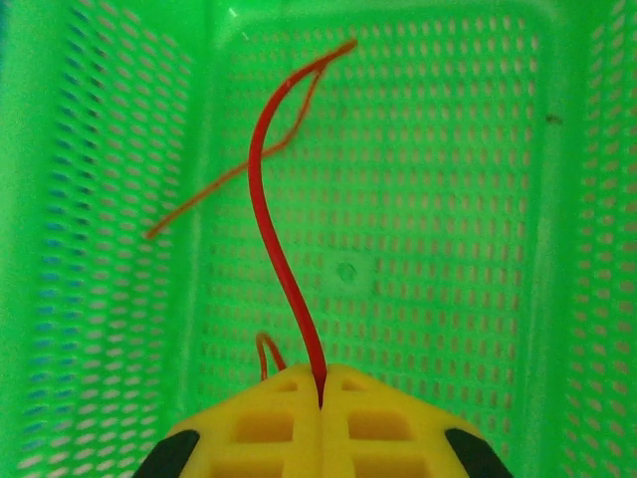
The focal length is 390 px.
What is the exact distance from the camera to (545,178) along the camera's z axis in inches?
7.25

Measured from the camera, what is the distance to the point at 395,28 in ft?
0.687

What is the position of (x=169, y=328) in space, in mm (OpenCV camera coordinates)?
(-84, 51, 226)

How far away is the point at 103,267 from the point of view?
19.0 centimetres

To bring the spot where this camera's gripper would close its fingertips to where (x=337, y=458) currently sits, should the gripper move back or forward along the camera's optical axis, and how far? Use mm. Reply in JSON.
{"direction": "back", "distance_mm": 36}

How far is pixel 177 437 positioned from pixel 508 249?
0.173 metres

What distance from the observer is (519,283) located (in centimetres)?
18.5

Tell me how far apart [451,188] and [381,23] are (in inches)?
3.88

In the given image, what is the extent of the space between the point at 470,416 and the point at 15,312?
0.207 m

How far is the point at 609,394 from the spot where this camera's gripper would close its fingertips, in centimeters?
11.8

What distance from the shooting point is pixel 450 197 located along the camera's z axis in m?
0.197

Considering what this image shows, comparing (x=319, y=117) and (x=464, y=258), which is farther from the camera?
(x=319, y=117)

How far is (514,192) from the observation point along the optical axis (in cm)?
18.9

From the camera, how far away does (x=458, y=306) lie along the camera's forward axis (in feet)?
0.633

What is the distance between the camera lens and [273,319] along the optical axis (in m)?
0.219

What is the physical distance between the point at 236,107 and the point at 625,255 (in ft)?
0.662

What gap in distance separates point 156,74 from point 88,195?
7.5 cm

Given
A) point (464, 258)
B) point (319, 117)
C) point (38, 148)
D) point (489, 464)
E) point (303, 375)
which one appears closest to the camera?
point (489, 464)

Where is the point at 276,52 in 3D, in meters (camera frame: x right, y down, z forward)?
(-0.022, -0.110, 0.227)

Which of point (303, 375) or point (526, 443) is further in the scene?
point (526, 443)

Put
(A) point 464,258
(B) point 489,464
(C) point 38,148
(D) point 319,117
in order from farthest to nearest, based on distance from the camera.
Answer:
(D) point 319,117 → (A) point 464,258 → (C) point 38,148 → (B) point 489,464

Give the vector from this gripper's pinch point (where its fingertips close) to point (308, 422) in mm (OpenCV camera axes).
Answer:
(-2, -4, -27)

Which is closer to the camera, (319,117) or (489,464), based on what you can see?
(489,464)

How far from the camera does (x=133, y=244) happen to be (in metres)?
0.205

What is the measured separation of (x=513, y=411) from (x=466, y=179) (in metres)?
0.113

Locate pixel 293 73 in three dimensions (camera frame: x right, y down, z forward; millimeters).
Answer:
(-12, -95, 220)

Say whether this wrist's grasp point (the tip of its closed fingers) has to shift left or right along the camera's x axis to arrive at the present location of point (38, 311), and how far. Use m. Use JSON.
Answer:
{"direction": "left", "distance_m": 0.119}
